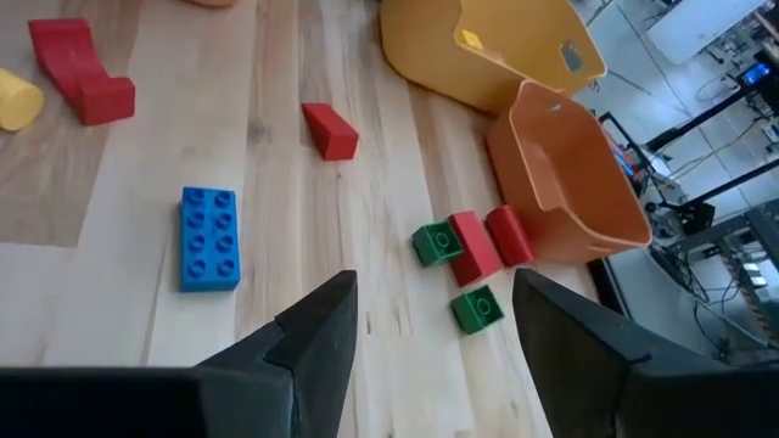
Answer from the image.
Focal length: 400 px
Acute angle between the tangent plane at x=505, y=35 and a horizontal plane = 81°
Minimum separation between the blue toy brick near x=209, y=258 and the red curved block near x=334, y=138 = 10.1 cm
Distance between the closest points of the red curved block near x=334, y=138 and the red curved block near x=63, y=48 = 13.3 cm
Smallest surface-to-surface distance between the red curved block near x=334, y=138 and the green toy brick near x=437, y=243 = 9.0 cm
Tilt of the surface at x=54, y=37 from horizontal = 63°
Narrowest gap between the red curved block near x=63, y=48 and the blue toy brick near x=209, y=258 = 7.0 cm
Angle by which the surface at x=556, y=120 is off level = 83°
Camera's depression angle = 47°
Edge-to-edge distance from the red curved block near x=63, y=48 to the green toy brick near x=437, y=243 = 22.5 cm
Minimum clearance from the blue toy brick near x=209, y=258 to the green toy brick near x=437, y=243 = 14.9 cm
